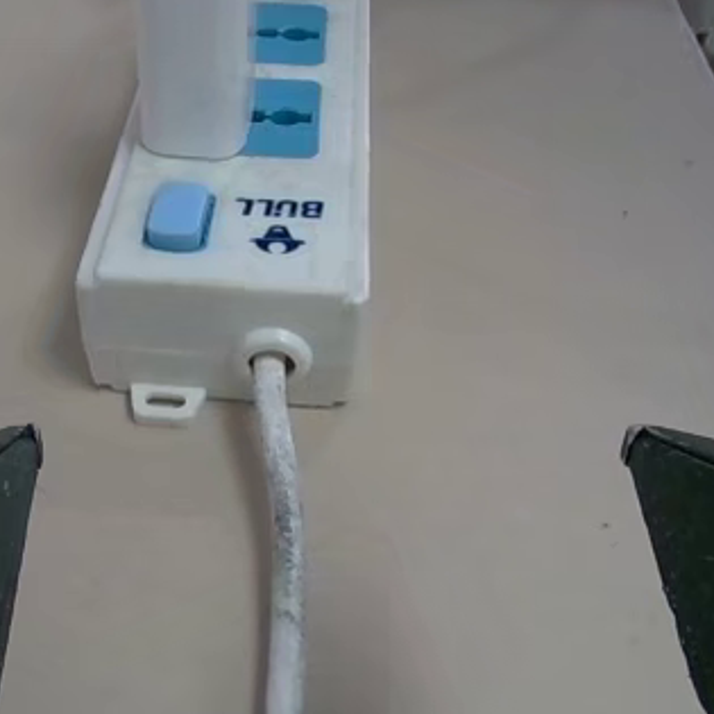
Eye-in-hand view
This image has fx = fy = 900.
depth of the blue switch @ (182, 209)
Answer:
183 millimetres
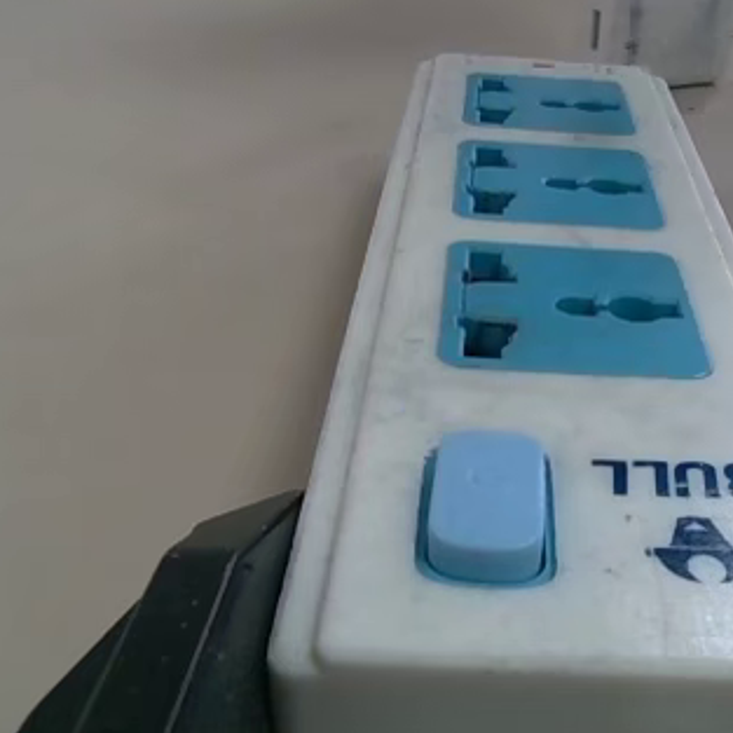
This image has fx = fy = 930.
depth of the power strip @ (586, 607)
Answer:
84 millimetres
